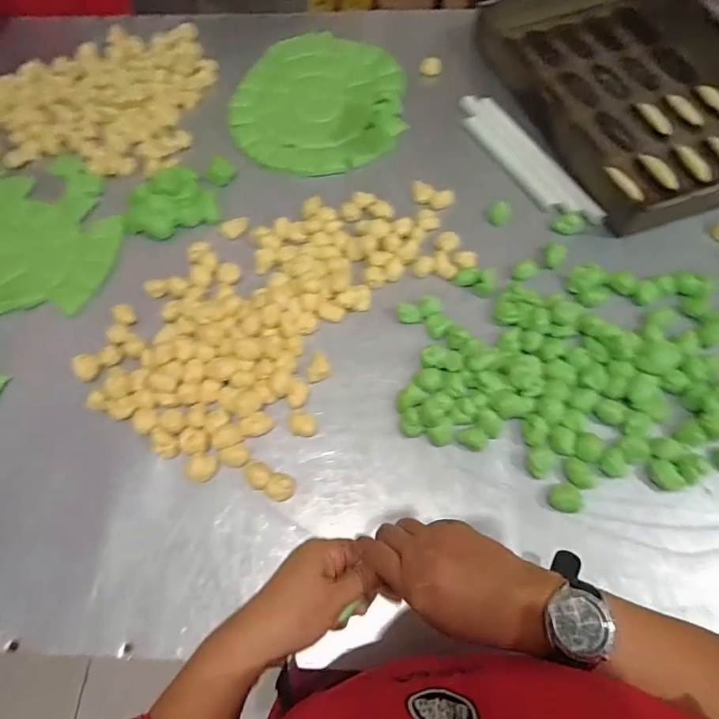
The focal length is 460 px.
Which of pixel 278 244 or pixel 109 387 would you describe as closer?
pixel 109 387

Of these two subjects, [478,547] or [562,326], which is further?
[562,326]

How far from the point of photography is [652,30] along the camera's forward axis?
0.855 meters

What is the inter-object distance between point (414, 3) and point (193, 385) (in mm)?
1910

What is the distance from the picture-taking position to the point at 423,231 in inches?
25.91

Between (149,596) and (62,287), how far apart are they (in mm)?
441

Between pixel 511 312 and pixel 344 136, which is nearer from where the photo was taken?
pixel 511 312

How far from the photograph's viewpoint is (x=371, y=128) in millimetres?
770

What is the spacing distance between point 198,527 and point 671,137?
0.893 m

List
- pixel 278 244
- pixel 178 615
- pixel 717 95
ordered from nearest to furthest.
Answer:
pixel 178 615, pixel 278 244, pixel 717 95

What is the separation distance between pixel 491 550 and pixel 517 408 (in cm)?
23.9

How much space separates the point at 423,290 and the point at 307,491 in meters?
0.305

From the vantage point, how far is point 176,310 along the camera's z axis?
1.965 feet

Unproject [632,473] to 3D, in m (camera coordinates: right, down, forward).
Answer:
(0.302, 0.126, 0.510)

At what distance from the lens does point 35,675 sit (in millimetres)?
1192

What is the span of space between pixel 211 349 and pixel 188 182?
0.875 feet

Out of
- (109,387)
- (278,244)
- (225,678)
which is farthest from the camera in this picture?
(278,244)

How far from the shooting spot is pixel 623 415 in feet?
1.730

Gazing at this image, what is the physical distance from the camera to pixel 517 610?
30.5 cm

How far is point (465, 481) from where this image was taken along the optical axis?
51.8 centimetres

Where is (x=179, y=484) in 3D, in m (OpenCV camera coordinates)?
(-0.202, 0.140, 0.516)

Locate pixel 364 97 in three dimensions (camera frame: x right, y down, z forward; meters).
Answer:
(0.009, -0.447, 0.785)

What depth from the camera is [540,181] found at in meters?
0.694
